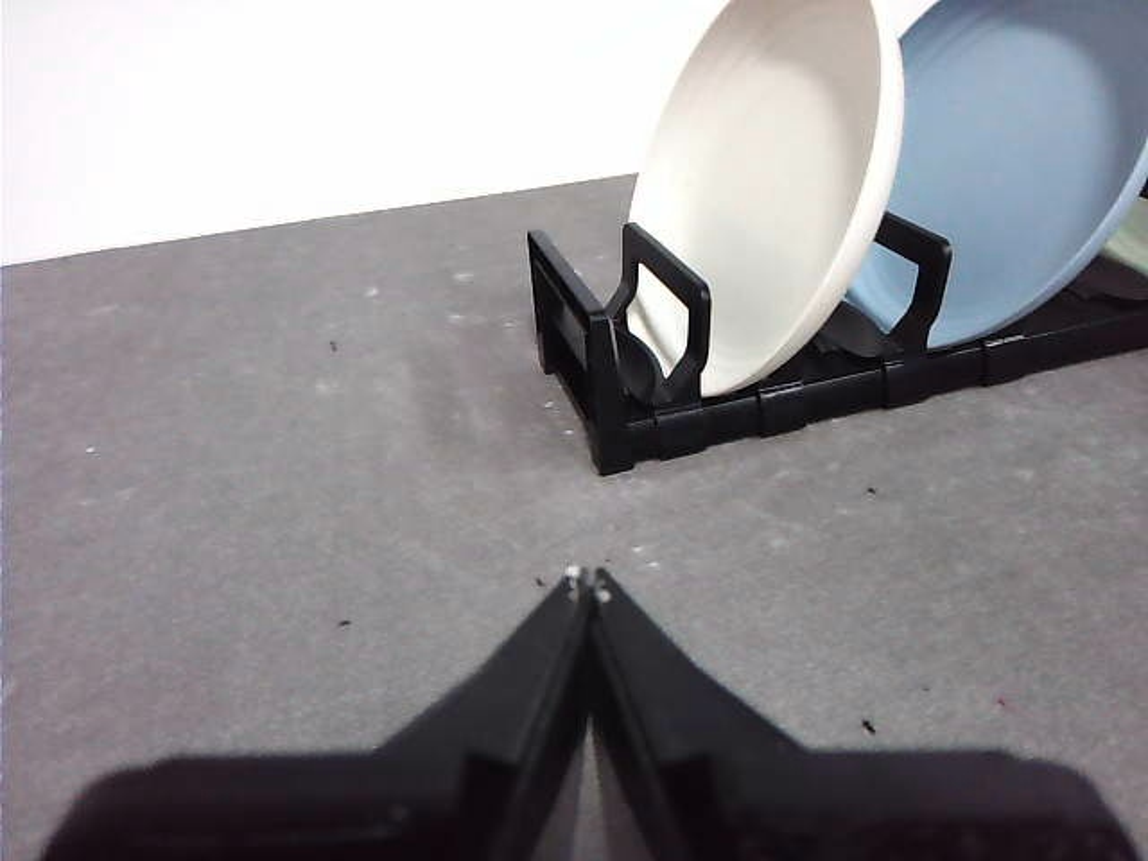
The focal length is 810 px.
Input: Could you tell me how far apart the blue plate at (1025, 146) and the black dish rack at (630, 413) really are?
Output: 0.238 m
